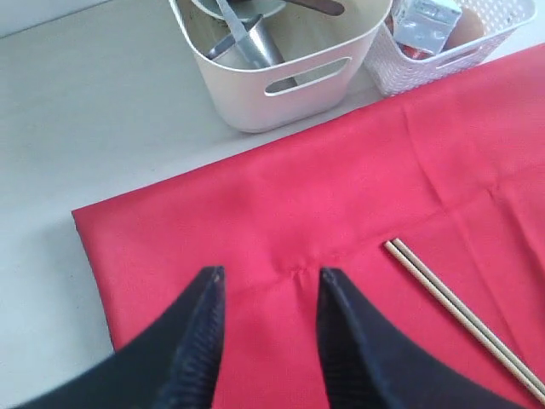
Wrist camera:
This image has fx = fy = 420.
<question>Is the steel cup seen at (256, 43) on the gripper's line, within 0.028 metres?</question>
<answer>No</answer>
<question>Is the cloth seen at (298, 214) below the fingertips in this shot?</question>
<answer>No.</answer>
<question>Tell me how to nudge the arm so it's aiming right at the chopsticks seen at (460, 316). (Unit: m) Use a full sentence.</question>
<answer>The alignment correction needed for the chopsticks seen at (460, 316) in the end effector's frame is 0.178 metres to the right and 0.185 metres down.</answer>
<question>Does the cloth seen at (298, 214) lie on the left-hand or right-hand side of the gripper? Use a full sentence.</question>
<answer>To grasp the cloth seen at (298, 214), the jaws have to slide right.</answer>
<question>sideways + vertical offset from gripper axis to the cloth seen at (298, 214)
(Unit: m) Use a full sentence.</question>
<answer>Move the gripper 0.027 metres to the right and 0.106 metres down.</answer>
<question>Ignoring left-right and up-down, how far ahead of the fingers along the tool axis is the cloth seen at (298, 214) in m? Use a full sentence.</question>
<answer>Counting only the direction the gripper points, the cloth seen at (298, 214) is ahead of the jaw tips by 0.291 metres.</answer>
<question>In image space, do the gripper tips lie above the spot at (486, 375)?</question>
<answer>Yes.</answer>
